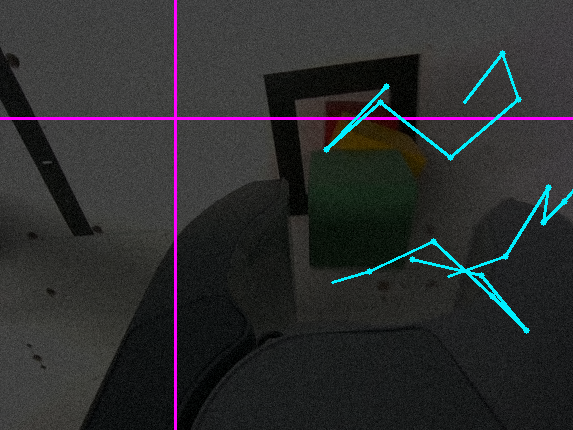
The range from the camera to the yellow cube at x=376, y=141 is 15.9 cm.
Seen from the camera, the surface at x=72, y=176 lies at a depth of 27.4 cm.
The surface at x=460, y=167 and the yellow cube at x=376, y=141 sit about 11.8 cm from each other.
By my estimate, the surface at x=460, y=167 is 24.4 cm from the camera.
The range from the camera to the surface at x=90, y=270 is 32.4 cm.
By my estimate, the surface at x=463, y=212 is 26.2 cm from the camera.
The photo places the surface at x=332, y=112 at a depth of 20.6 cm.
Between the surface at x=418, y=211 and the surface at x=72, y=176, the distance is 27.1 cm.
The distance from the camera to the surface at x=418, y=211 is 26.5 cm.
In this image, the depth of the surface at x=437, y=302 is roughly 30.7 cm.
